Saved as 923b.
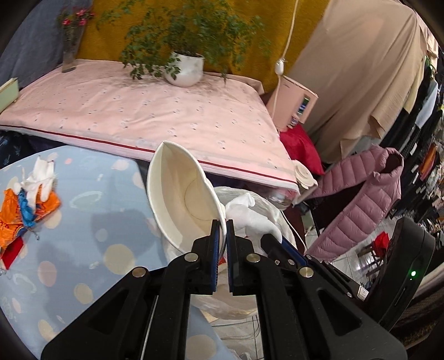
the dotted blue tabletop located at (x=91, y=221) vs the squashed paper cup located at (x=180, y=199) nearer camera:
the squashed paper cup
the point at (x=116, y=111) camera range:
38.0 cm
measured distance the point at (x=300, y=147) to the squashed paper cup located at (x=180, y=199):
75.4 cm
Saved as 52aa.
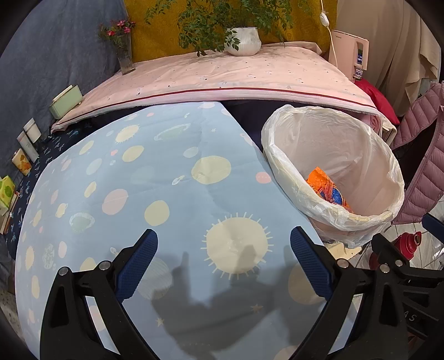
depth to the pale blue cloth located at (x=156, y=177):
23.4 cm
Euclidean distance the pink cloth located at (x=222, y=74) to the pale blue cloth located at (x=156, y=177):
34.3 cm
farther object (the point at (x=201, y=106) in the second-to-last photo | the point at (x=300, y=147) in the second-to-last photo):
the point at (x=300, y=147) in the second-to-last photo
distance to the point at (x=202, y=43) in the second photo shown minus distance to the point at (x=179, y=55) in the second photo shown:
-32.6 cm
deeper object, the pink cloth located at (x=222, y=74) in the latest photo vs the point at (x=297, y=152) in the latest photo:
the pink cloth located at (x=222, y=74) in the latest photo
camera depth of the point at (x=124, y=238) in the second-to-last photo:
23.1 cm
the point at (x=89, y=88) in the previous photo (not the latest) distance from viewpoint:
42.1 cm
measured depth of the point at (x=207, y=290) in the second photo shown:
13.5 cm
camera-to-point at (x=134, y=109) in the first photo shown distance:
41.0 cm
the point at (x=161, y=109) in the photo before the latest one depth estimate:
44.7 cm
